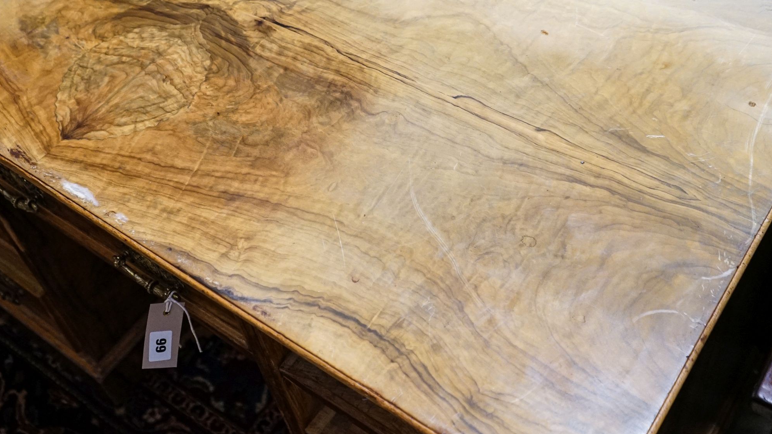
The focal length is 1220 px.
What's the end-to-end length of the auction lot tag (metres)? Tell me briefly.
Estimated 0.08 m.
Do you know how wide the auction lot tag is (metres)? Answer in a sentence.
My estimate is 0.04 m.
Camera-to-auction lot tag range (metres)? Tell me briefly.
About 1.42 m from the camera.
